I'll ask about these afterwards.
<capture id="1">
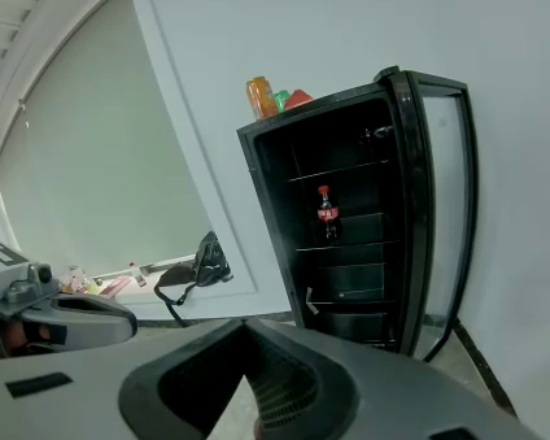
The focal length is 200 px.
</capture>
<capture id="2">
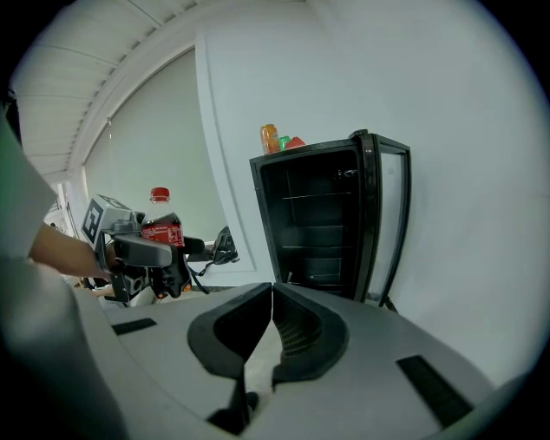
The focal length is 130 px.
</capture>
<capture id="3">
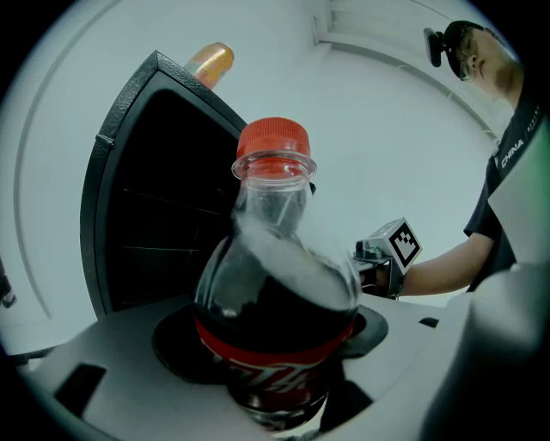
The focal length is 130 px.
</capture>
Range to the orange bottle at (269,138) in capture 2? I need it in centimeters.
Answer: 43.1 cm
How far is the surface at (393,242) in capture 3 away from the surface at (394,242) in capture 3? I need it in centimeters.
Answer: 0.2 cm
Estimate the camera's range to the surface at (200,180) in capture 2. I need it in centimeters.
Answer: 97.2 cm
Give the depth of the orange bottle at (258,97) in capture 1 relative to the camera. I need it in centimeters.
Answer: 49.3 cm
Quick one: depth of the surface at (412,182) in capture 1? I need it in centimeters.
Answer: 40.5 cm
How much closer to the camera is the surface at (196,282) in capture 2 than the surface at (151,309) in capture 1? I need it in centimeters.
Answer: 19.4 cm
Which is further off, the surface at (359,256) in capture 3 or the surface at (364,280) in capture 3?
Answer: the surface at (359,256) in capture 3
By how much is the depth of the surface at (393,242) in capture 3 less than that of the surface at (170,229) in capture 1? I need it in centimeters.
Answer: 106.5 cm
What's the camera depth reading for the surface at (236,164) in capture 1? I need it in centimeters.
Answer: 92.6 cm
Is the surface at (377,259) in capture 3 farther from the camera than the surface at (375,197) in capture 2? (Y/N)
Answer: N
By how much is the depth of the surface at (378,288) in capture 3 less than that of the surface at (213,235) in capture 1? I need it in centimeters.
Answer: 100.9 cm
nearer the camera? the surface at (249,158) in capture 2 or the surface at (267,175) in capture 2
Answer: the surface at (267,175) in capture 2
